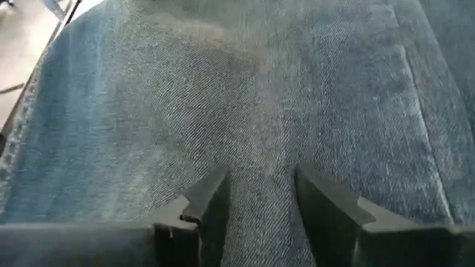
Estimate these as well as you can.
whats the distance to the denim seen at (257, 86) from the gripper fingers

I estimate 51 millimeters.

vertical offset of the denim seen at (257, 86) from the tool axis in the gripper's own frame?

It's 34 millimeters up in the gripper's frame.

